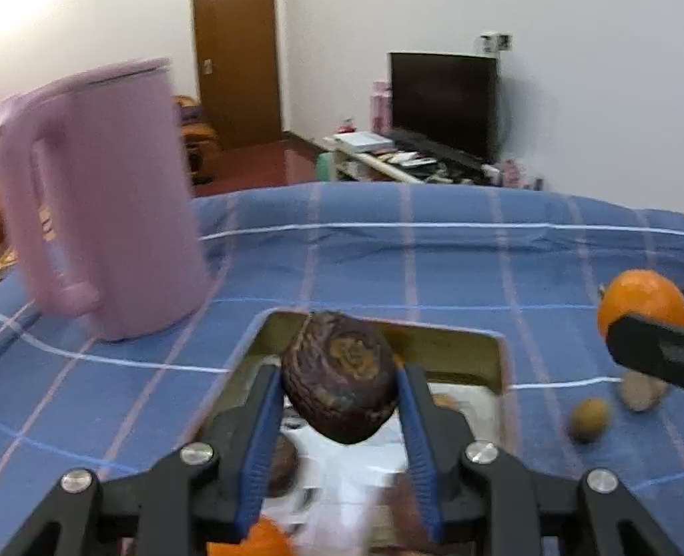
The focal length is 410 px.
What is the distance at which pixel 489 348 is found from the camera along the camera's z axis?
23.1 cm

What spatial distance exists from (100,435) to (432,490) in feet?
0.762

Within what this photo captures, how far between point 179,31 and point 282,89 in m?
1.324

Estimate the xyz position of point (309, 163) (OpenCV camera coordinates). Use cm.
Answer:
(-29.0, -103.8, 358.5)

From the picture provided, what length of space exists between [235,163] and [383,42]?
1.954 meters

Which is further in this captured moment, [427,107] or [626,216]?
[427,107]

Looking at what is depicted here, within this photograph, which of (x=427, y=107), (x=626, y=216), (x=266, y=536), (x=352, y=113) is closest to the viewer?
(x=266, y=536)

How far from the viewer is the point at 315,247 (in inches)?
15.29

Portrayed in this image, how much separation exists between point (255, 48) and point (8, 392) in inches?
172.01

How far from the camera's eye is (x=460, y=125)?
1637 millimetres

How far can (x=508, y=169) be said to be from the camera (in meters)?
1.463

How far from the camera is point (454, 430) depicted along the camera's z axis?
88 mm

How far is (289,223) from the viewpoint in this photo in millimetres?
398

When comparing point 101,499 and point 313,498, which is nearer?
point 101,499

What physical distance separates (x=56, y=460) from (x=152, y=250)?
0.575 feet

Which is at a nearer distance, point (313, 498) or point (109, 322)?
point (313, 498)

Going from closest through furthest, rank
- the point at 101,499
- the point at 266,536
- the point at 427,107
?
the point at 101,499, the point at 266,536, the point at 427,107

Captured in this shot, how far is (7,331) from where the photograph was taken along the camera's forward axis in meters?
0.270

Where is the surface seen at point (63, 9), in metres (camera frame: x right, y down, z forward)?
(-2.701, -2.596, 2.606)

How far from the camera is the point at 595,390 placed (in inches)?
9.43

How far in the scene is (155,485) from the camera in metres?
0.065

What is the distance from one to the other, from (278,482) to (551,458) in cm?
15.5

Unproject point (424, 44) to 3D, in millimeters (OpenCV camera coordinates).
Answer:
(440, -1246, 1891)
